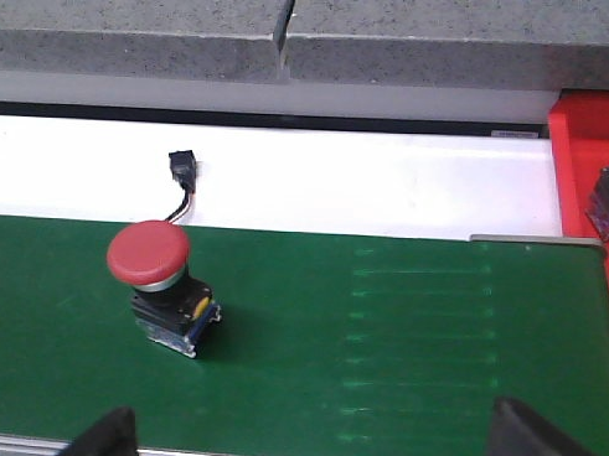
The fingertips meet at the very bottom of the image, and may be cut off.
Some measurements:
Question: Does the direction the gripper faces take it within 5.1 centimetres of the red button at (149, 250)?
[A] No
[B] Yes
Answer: [A] No

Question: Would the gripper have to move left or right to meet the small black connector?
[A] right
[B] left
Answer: [B] left

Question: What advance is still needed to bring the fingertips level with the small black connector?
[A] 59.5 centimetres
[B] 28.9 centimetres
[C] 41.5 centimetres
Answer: [C] 41.5 centimetres

